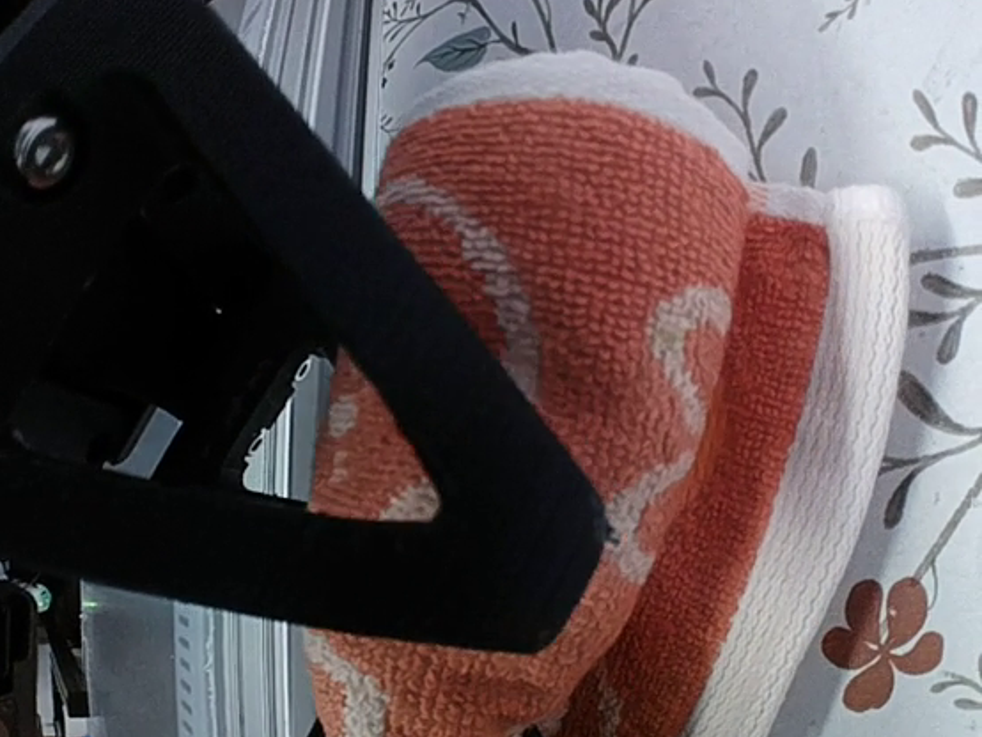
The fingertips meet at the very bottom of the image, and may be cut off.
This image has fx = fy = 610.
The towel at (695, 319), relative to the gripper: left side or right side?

right

